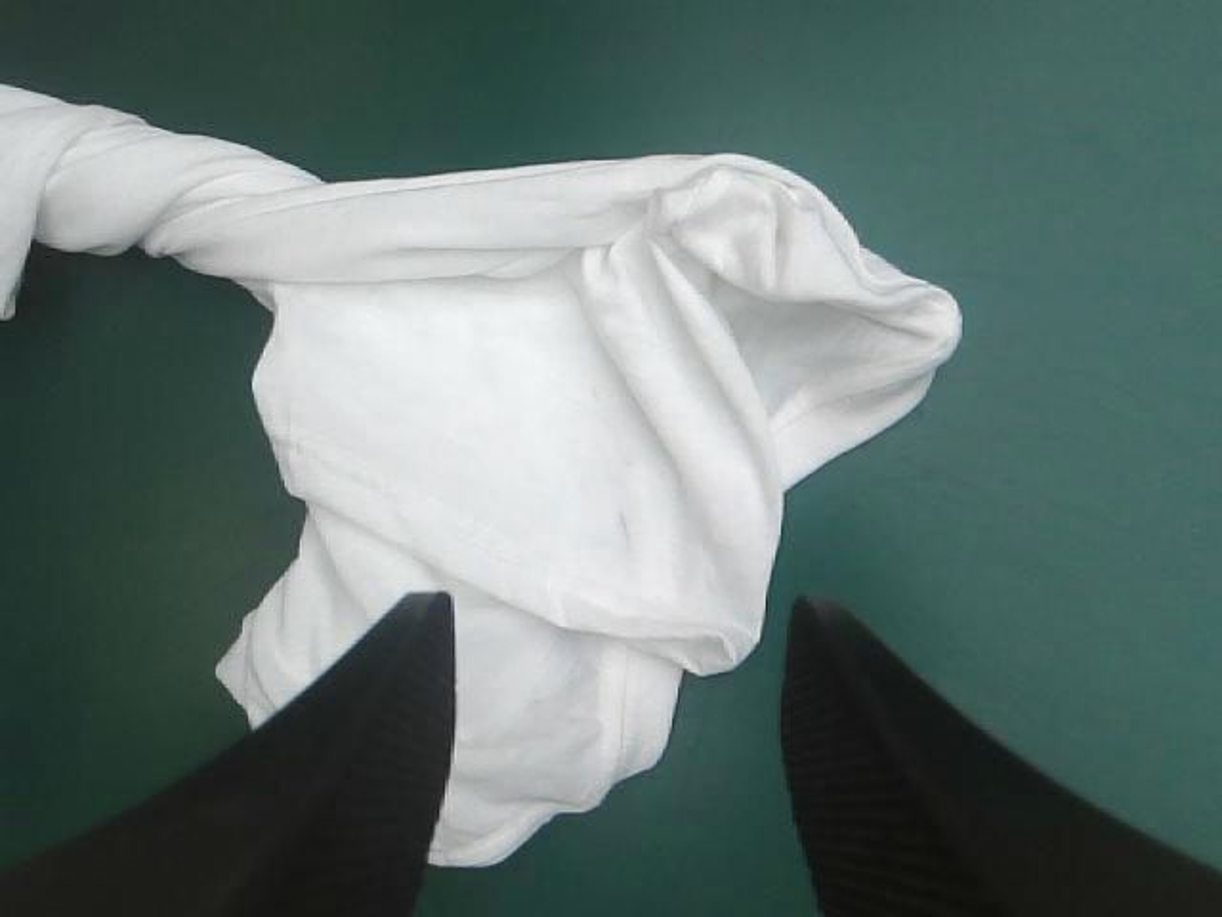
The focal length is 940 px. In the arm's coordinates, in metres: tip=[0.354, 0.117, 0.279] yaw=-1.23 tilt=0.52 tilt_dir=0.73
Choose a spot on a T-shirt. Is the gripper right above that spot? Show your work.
T-shirt: at (518, 419)
Where the gripper would land: (733, 584)
Gap right in the picture ~ -0.073 m
Gap up in the picture ~ 0.054 m
Picture right, in the arm's axes = (cos(yaw), sin(yaw)) = (cos(-1.23), sin(-1.23)) = (0.334, -0.942)
Picture up, in the arm's axes = (-sin(yaw), cos(yaw)) = (0.942, 0.334)
Move = gap right * picture right + gap up * picture up = -0.073 * (0.334, -0.942) + 0.054 * (0.942, 0.334) = (0.026, 0.087) m
New position = tip + move = (0.354, 0.117) + (0.026, 0.087) = (0.380, 0.204) m
Distance to move = sqrt(0.026**2 + 0.087**2) = 0.091 m
Lined up (within 0.02 m)? 0.091 >= 0.02, so no
